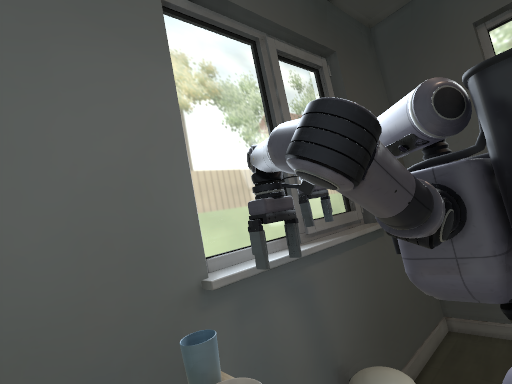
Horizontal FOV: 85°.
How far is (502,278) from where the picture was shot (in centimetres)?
49.0

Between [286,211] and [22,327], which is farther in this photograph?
[22,327]

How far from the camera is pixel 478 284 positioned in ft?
1.675

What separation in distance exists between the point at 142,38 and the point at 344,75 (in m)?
1.380

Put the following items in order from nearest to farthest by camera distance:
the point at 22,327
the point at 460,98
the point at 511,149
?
the point at 511,149
the point at 460,98
the point at 22,327

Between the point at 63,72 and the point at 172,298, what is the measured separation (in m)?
0.714

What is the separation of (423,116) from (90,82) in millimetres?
880

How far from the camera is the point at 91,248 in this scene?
28.61 inches

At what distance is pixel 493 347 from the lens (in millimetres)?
1781

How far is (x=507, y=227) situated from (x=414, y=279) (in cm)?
19.7

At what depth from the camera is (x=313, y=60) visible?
177.8 centimetres

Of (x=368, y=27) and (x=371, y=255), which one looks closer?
(x=371, y=255)

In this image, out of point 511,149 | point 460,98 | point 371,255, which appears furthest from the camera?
point 371,255

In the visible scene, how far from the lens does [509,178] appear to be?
1.555ft

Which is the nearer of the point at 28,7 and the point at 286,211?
the point at 286,211

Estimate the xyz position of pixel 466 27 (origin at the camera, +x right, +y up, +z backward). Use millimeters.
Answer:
(1428, 1116, -1881)

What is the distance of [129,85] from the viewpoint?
885 mm

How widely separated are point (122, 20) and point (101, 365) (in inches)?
40.35

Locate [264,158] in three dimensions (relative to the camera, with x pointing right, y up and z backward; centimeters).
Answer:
(1.4, 5.3, -44.0)

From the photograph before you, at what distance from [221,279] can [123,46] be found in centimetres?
81.7

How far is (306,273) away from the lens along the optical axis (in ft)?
4.051

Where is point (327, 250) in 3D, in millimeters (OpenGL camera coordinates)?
(352, -288, -1365)

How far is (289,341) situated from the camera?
1092 millimetres
